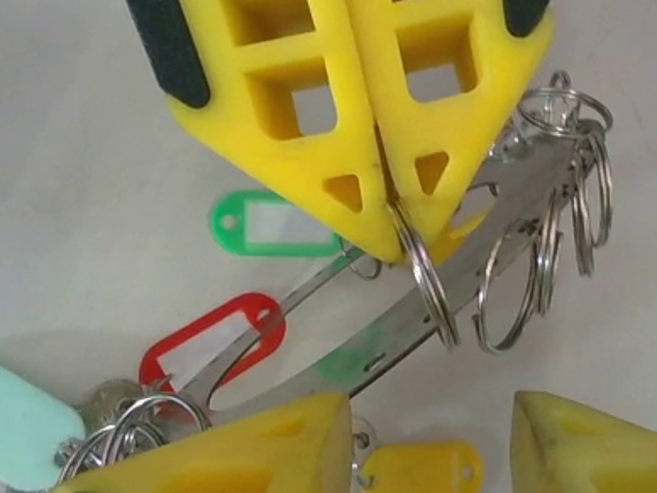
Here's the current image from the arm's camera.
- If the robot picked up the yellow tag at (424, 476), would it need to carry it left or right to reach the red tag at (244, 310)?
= left
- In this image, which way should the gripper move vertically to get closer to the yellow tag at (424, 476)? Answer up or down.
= down
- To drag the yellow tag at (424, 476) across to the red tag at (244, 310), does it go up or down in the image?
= up
